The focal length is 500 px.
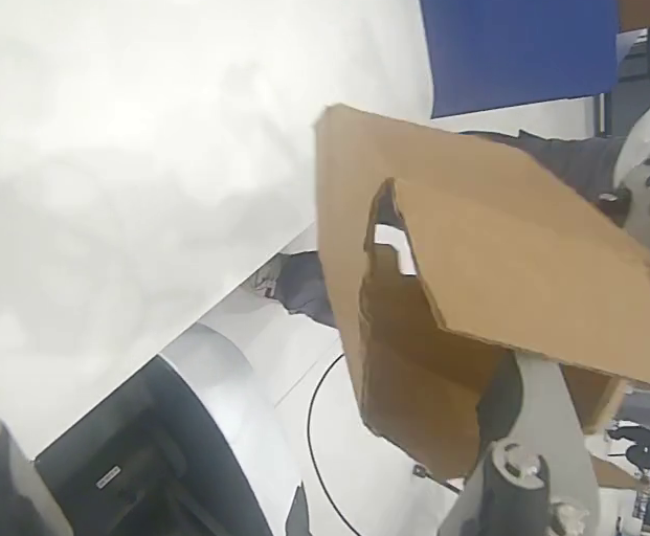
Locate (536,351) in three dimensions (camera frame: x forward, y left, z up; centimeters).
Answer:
(11.3, -4.5, -1.8)

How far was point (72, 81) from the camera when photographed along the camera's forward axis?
27.0 centimetres

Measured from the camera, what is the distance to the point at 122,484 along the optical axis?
710 millimetres

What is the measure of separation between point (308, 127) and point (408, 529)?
2.167 m

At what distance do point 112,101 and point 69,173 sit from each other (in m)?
0.054

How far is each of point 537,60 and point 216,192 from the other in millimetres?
455

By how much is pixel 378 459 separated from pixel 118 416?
1.440 m

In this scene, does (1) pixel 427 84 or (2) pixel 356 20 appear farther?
(1) pixel 427 84

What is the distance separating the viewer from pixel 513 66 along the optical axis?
0.632 m

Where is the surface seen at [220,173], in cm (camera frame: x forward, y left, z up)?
(36.4, 7.6, 6.9)

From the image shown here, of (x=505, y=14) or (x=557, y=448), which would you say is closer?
(x=557, y=448)

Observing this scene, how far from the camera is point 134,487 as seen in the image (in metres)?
0.724

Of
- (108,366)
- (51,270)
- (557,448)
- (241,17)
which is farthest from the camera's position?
(241,17)

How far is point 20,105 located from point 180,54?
12.0 centimetres

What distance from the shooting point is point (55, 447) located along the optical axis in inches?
24.83

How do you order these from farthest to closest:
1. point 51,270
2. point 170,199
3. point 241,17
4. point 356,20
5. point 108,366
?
1. point 356,20
2. point 241,17
3. point 170,199
4. point 108,366
5. point 51,270

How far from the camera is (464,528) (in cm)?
7.8

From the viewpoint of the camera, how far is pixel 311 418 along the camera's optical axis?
1.582m

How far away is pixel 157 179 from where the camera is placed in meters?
0.319

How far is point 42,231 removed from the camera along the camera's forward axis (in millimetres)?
257

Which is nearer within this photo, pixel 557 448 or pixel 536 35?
pixel 557 448

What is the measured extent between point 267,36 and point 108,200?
7.76 inches

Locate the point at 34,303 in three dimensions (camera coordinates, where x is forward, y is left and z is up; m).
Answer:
(0.254, 0.159, -0.018)
